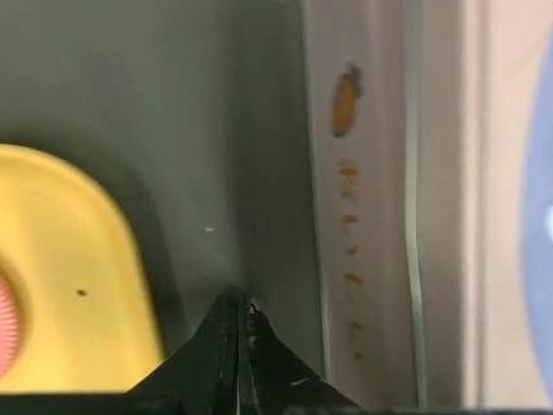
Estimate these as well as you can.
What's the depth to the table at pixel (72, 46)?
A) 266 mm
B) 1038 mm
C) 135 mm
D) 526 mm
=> C) 135 mm
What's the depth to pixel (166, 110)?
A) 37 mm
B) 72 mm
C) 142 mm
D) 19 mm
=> C) 142 mm
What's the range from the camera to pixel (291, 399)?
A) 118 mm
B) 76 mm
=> B) 76 mm
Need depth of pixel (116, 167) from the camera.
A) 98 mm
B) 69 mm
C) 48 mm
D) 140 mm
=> D) 140 mm
